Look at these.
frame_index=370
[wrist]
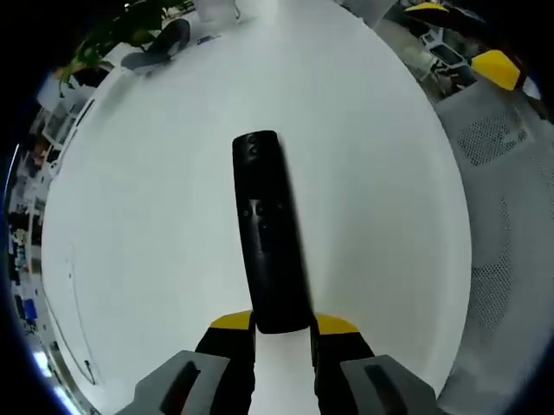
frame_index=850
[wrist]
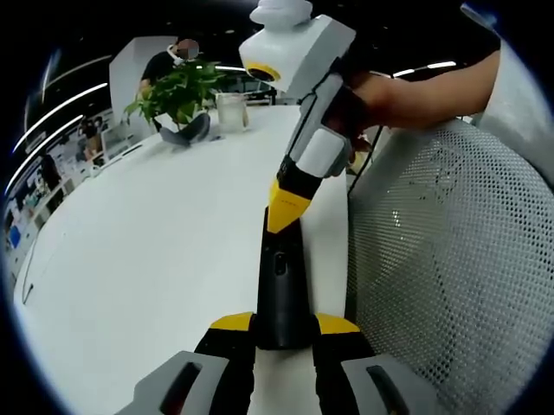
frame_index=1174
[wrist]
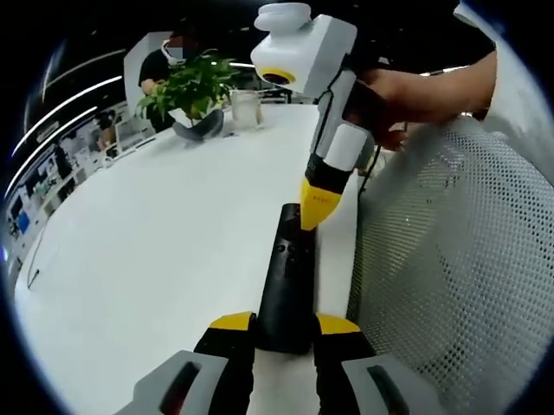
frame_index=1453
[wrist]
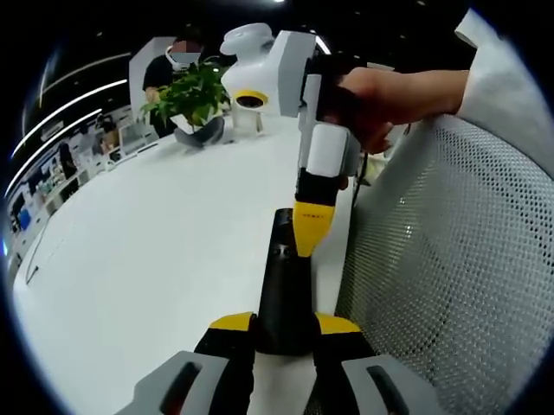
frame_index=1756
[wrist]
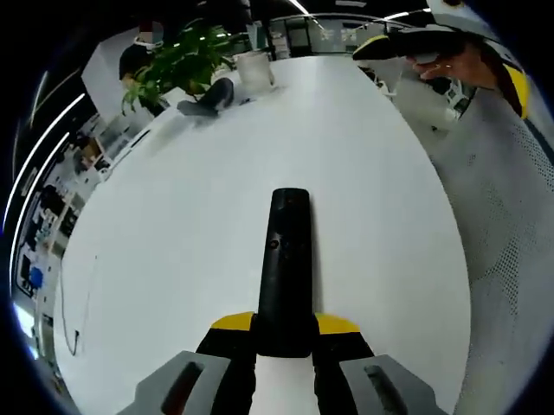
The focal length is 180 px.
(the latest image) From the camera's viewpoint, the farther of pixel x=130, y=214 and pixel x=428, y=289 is pixel x=130, y=214.
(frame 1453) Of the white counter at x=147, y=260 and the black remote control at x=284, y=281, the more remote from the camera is the white counter.
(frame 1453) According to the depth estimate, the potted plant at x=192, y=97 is four hundred thirty-one millimetres from the camera.
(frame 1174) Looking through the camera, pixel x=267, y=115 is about seven hundred seventy-two millimetres away.
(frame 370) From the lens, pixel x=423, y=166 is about one hundred thirty-nine millimetres away.
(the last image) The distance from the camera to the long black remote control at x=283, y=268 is one hundred twenty-three millimetres.
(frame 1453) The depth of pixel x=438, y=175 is one hundred two millimetres.
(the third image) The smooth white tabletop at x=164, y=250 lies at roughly one hundred seventy-three millimetres from the camera.
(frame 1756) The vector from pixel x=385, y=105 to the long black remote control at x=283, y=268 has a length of four hundred five millimetres.
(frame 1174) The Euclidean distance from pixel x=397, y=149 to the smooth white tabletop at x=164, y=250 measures two hundred seventy-four millimetres.
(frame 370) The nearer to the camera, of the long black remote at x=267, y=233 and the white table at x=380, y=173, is the long black remote.
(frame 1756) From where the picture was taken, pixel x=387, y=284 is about one hundred thirty-two millimetres away.
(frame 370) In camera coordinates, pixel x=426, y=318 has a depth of one hundred fourteen millimetres.
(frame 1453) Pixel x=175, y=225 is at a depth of two hundred twelve millimetres.
